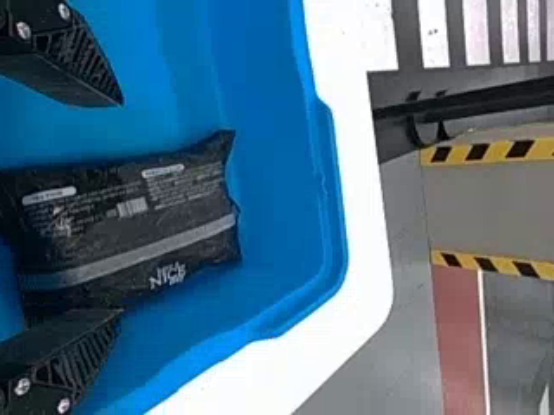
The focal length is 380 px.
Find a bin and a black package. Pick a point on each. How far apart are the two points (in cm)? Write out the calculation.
Bin: at (208, 56), depth ~ 25.1 cm
Black package: at (113, 229), depth ~ 18.5 cm
Gap across the image ~ 11.8 cm
Depth gap = 25.1 - 18.5 = 6.6 cm
Straight-line distance = sqrt(gap across the image**2 + depth gap**2) = sqrt(11.8**2 + 6.6**2) = 13.5 cm
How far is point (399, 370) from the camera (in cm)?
207.6
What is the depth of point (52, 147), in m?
0.190
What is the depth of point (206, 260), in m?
0.221
